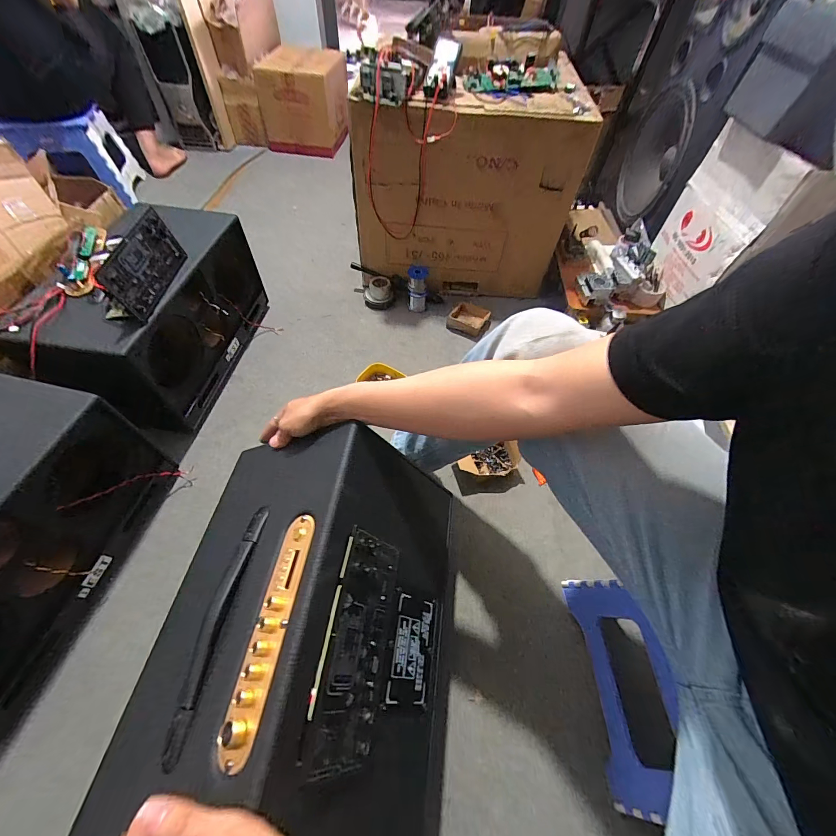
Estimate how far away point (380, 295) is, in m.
1.119
